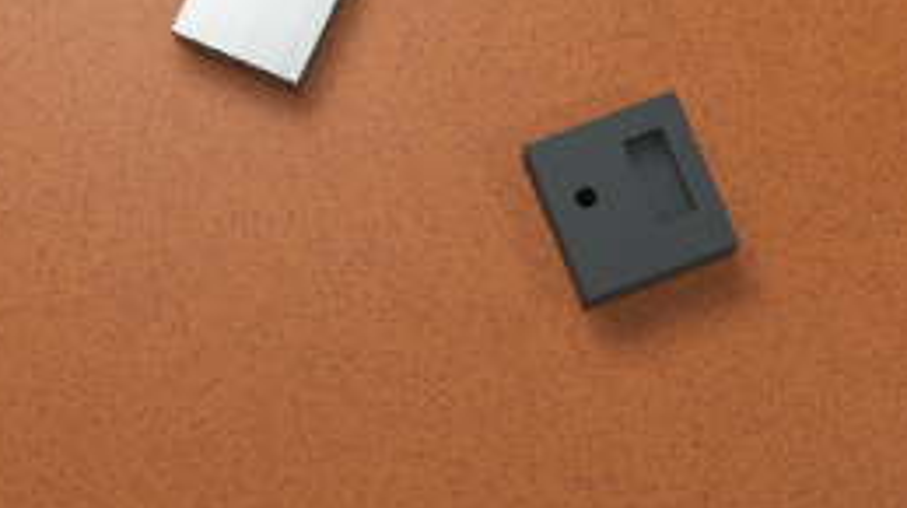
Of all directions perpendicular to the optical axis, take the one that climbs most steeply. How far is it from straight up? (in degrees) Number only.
75
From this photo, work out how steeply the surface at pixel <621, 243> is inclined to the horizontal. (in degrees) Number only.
0
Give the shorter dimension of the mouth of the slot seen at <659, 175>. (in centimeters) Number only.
2
